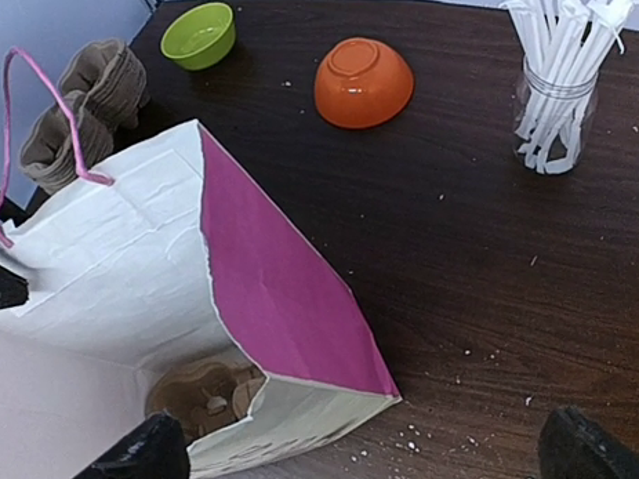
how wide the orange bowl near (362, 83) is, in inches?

~4.4in.

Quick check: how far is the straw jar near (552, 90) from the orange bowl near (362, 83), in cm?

~21.2cm.

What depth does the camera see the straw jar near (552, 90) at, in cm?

~33.5cm.

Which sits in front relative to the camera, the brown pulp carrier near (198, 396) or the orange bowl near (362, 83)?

The brown pulp carrier.

